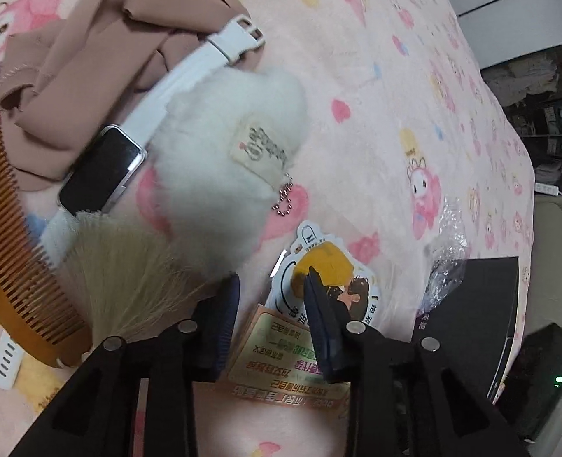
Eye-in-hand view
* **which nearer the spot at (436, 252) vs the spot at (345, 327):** The spot at (345, 327)
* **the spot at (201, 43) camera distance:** 94 mm
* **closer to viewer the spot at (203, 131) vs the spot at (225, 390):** The spot at (203, 131)
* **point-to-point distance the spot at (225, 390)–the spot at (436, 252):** 236 mm
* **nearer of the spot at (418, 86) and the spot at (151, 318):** The spot at (151, 318)
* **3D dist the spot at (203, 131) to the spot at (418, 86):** 278 mm
